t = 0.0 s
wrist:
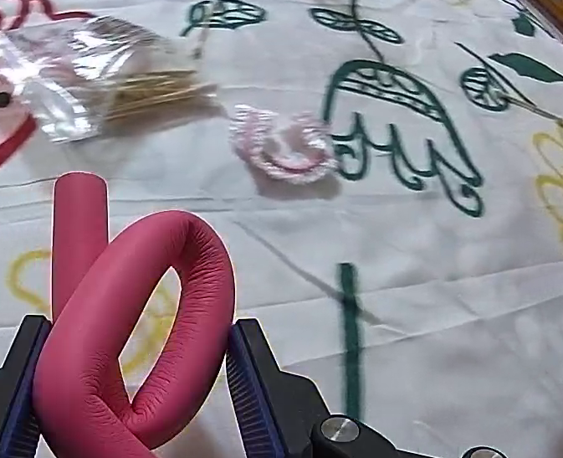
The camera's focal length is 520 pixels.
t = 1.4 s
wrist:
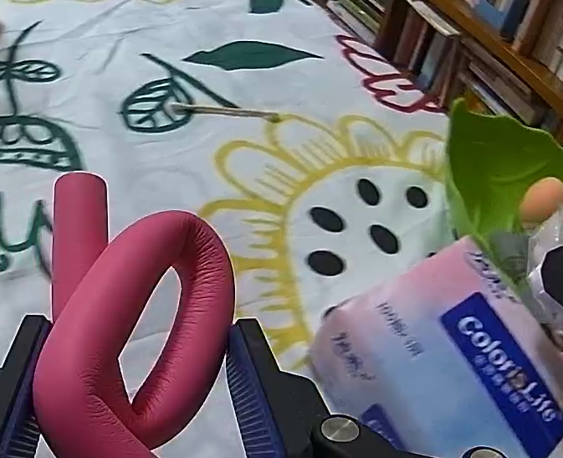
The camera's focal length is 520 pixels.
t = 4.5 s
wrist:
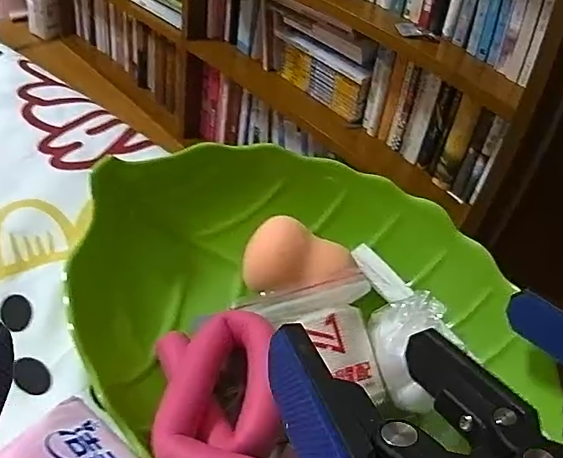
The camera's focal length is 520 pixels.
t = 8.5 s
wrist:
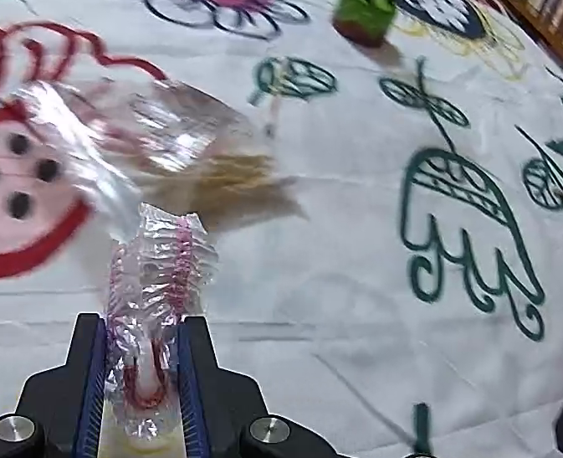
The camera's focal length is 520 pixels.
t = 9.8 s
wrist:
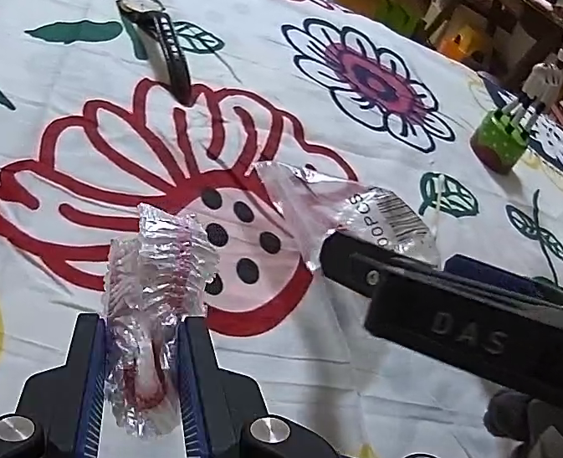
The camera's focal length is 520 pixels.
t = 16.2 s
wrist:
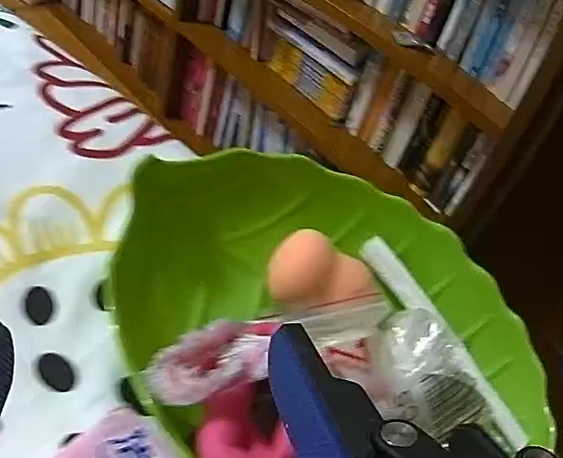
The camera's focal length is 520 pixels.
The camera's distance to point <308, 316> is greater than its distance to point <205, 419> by 0.048 m.
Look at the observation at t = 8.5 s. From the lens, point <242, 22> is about 0.311 m away.
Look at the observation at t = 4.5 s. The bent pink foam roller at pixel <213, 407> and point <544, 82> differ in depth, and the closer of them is the bent pink foam roller at pixel <213, 407>.
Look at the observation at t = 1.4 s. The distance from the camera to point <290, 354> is 0.220 m.
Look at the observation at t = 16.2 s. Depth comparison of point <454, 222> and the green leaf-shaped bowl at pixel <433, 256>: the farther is point <454, 222>.
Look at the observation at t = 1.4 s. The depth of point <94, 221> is 0.124 m.
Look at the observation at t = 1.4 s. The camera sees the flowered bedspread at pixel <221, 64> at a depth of 0.345 m.
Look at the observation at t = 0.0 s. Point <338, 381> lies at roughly 0.174 m from the camera.
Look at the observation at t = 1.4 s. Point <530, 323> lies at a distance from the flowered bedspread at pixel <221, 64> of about 0.258 m.
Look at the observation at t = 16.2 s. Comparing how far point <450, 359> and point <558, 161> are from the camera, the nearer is point <450, 359>.
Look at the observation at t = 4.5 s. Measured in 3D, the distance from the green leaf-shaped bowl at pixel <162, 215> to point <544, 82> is 0.591 m.
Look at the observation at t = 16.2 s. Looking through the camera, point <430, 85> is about 0.760 m away.
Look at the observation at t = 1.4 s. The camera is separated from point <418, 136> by 0.356 m.
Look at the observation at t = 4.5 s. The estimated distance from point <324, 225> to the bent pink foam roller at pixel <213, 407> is 0.123 m.
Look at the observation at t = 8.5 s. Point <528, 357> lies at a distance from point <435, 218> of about 0.084 m.
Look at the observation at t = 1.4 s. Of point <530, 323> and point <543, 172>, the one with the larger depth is point <543, 172>.
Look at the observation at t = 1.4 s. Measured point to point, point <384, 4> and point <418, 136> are 1.018 m apart.
